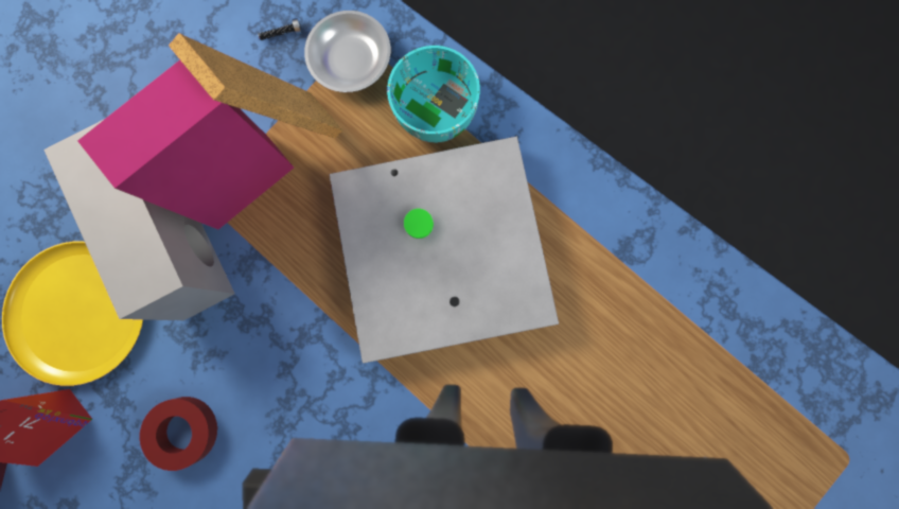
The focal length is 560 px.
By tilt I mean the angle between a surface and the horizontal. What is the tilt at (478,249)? Around 0 degrees.
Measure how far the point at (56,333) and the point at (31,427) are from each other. Around 87 mm.
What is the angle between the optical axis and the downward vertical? Around 7 degrees.
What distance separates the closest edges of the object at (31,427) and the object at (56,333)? Around 4 mm.
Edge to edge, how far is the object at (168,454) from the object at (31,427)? Around 56 mm.
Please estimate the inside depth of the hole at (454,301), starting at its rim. Around 12 mm.
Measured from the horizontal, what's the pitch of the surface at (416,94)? Around 0 degrees.
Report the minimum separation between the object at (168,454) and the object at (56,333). Around 53 mm.
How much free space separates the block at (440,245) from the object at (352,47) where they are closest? Around 78 mm.
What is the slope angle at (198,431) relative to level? Around 0 degrees.
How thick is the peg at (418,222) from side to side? Around 26 mm.
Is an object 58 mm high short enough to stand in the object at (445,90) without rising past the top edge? No.
